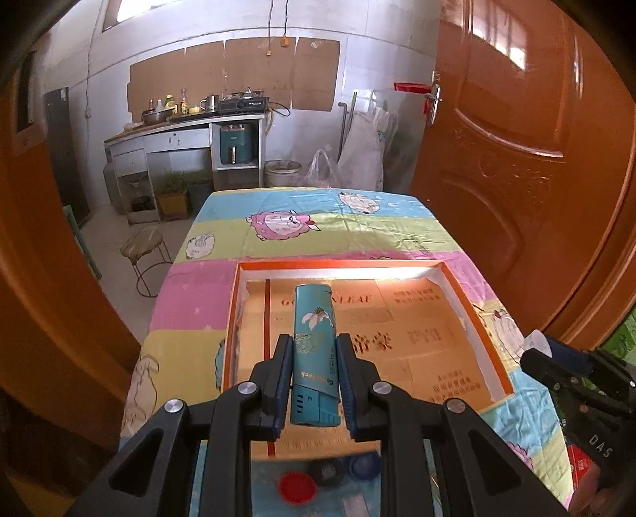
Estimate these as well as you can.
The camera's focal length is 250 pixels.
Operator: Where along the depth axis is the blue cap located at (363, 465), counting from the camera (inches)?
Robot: 6.3 in
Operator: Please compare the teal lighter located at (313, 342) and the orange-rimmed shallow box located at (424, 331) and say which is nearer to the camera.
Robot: The teal lighter
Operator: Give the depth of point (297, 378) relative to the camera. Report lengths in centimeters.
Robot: 10.3 cm
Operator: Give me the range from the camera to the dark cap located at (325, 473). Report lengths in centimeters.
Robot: 15.3 cm
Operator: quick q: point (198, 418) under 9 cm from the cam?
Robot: Yes
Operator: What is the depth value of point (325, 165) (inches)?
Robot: 47.3 in
